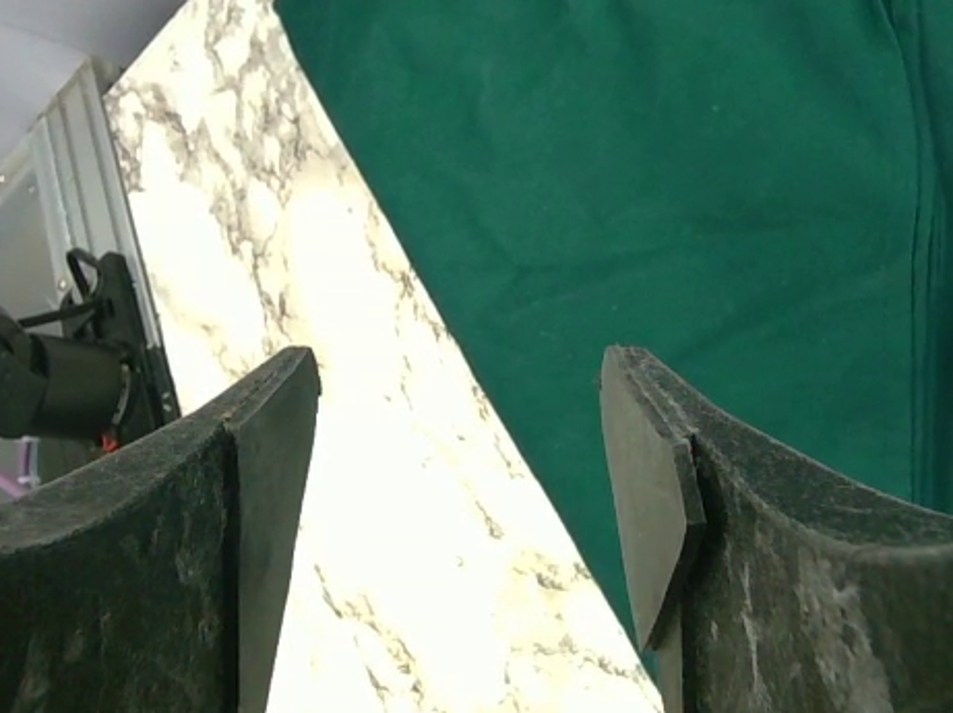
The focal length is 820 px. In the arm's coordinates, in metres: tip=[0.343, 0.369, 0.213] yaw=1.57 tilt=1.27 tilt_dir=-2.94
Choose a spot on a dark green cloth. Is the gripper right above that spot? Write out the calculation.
Dark green cloth: at (784, 112)
Spot straight below the gripper: (752, 447)
Offset right in the image: about 0.037 m
Offset up in the image: about 0.106 m
Image right, in the arm's axes = (cos(yaw), sin(yaw)) = (cos(1.57), sin(1.57)) = (0.001, 1.000)
Image up, in the arm's axes = (-sin(yaw), cos(yaw)) = (-1.000, 0.001)
Move = offset right * image right + offset up * image up = 0.037 * (0.001, 1.000) + 0.106 * (-1.000, 0.001) = (-0.106, 0.037) m
New position = tip + move = (0.343, 0.369) + (-0.106, 0.037) = (0.237, 0.406) m
Length of the move = sqrt((-0.106)^2 + 0.037^2) = 0.112 m
Lined up (within 0.02 m)? 0.112 >= 0.02, so no
